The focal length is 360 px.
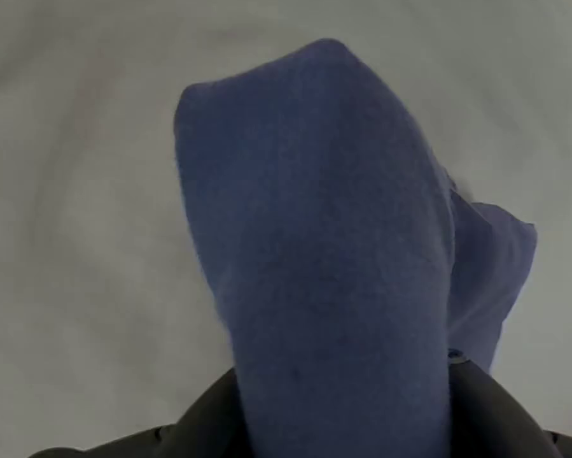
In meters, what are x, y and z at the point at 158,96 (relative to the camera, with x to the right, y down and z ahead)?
(-0.074, -0.072, 0.189)

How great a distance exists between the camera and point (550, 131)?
24.3cm

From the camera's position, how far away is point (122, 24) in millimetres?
186

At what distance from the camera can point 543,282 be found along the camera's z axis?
23.1cm

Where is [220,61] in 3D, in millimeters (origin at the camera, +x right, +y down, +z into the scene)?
(-42, -97, 197)

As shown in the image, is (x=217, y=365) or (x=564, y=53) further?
(x=564, y=53)

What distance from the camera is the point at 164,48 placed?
0.191 meters

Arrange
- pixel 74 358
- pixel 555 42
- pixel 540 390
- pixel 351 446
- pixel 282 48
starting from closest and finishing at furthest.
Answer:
pixel 351 446, pixel 74 358, pixel 282 48, pixel 540 390, pixel 555 42

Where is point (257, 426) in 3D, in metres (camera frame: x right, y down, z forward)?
(-0.008, 0.044, 0.075)

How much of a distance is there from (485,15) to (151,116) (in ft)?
0.912

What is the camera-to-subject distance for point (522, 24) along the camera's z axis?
9.81 inches

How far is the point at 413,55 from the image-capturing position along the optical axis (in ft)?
0.726

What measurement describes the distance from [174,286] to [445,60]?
0.235 meters

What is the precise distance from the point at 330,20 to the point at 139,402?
0.259 m

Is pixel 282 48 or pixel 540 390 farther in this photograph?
pixel 540 390

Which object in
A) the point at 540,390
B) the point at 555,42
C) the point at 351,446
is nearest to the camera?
the point at 351,446

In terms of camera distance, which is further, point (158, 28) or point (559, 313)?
point (559, 313)

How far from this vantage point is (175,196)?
189mm

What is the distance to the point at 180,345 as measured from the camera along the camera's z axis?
0.184 meters

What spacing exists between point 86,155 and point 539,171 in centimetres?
31.9

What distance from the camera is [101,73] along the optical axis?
184 millimetres

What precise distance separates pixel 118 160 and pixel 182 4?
0.342ft

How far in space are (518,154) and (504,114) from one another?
34 millimetres
